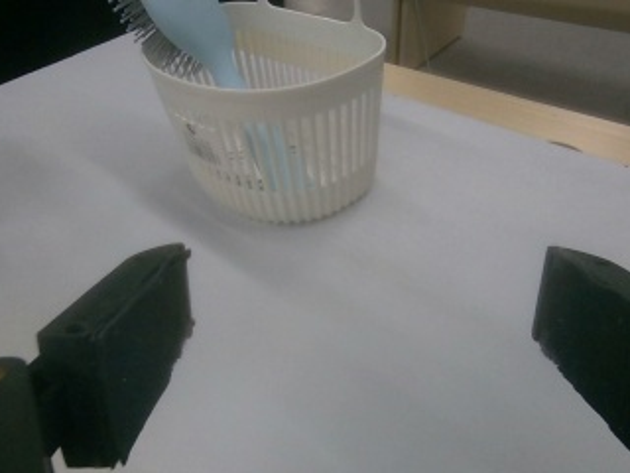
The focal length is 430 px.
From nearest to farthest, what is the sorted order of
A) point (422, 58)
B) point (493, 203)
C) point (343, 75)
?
point (343, 75) < point (493, 203) < point (422, 58)

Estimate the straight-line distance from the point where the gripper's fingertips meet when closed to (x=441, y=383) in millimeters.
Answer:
124

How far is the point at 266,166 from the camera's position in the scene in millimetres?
256

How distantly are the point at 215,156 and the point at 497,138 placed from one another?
0.231 m

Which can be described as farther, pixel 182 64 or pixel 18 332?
pixel 182 64

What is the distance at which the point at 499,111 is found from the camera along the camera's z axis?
41.8 cm

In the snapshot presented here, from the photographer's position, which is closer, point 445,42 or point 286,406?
point 286,406

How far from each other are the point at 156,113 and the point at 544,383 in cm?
39.8

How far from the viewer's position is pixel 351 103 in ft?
0.787

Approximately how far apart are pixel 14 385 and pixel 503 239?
0.265m

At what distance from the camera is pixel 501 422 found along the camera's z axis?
0.621 feet

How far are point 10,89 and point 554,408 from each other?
59.9 cm

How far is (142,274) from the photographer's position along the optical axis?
0.080 m

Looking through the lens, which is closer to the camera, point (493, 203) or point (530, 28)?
point (493, 203)

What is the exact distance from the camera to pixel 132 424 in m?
0.070

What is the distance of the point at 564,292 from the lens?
0.086 metres

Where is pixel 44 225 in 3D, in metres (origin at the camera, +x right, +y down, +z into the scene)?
(-0.200, -0.008, 0.318)

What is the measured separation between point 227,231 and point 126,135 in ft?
0.588

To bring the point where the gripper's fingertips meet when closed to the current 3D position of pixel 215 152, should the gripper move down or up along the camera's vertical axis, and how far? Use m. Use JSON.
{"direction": "up", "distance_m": 0.057}

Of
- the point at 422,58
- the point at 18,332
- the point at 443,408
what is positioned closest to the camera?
the point at 443,408

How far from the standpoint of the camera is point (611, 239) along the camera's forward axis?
26.1 centimetres

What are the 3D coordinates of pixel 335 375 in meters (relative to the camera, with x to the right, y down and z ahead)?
(0.010, 0.069, 0.214)

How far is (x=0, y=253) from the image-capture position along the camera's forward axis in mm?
300

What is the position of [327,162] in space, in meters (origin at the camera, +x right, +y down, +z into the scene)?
(0.008, -0.045, 0.260)

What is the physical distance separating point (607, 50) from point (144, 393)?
2.442m

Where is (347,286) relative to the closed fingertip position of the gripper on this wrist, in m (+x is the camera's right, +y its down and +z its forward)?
(0.008, 0.023, 0.140)

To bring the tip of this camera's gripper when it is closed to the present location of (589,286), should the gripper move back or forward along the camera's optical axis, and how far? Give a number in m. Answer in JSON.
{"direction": "back", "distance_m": 0.033}
